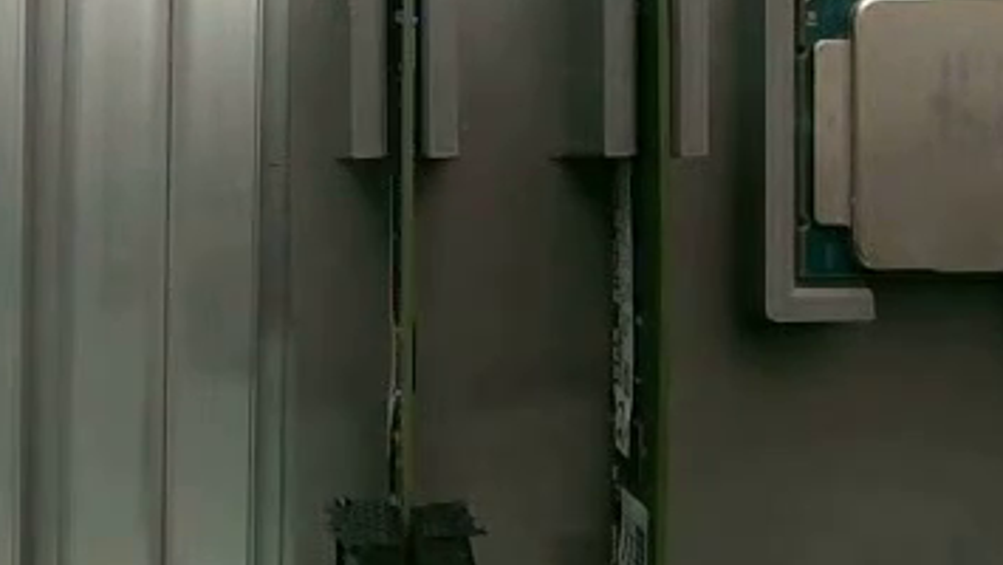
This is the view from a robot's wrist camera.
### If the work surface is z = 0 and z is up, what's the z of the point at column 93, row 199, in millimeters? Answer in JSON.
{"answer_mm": 0}

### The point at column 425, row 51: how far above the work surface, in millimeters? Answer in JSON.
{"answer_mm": 30}

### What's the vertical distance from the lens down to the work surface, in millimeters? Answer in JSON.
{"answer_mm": 189}

